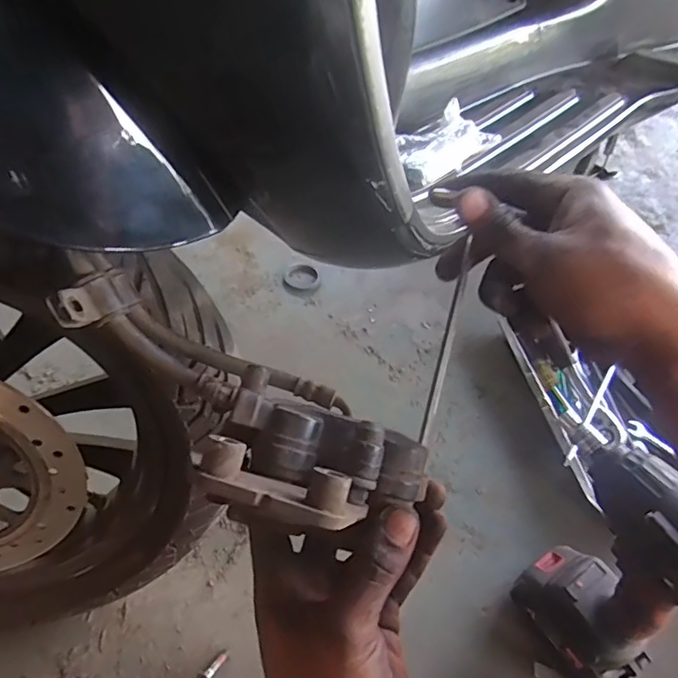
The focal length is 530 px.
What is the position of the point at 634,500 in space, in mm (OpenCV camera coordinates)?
(222, 121, 399)

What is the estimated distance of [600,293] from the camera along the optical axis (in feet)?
0.81

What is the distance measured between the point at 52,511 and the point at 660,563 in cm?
45.3

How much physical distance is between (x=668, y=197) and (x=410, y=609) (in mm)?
1049

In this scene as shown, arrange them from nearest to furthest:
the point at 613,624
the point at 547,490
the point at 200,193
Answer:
1. the point at 200,193
2. the point at 613,624
3. the point at 547,490

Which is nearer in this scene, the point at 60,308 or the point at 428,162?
the point at 60,308

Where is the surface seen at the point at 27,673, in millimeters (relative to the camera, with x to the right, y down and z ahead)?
(-295, 318, 505)

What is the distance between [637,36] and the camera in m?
0.70

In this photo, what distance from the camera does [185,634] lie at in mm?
519

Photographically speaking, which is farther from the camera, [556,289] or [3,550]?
[3,550]

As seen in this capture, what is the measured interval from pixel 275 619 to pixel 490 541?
1.392 ft

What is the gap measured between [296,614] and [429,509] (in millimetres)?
87

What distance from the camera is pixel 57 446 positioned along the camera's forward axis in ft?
1.24

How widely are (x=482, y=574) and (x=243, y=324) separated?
1.528 feet

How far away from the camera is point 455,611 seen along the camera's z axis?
21.28 inches

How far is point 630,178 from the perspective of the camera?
1186 millimetres

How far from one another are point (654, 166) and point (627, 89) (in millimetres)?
678

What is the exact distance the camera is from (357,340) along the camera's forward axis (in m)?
0.80

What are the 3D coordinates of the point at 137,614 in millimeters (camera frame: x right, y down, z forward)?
(-202, 275, 532)

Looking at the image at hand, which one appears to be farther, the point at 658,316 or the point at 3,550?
the point at 3,550

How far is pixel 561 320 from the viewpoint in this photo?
0.885 feet

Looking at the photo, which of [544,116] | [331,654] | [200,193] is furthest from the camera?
[544,116]

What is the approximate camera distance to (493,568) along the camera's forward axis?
58.9cm
